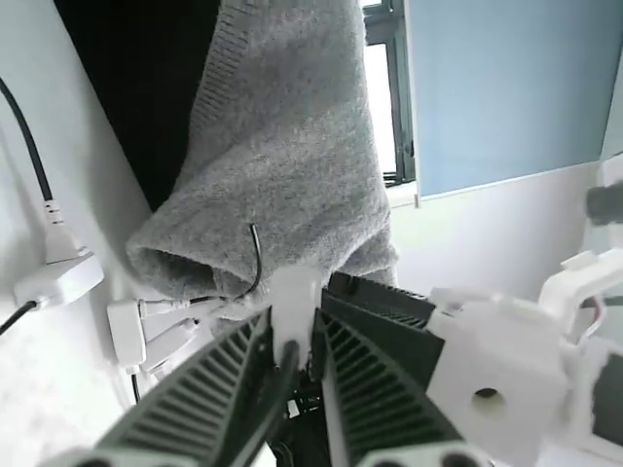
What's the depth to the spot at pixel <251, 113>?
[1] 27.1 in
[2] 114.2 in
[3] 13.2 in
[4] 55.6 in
3
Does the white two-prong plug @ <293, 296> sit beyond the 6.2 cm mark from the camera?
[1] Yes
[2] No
1
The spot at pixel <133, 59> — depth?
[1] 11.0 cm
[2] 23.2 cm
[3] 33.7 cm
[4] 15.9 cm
3
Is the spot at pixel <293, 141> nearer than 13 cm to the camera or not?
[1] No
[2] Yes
1
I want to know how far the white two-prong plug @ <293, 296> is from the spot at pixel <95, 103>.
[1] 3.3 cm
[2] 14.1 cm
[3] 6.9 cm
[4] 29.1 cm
4
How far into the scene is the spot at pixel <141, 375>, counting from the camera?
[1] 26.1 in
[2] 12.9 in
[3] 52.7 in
2
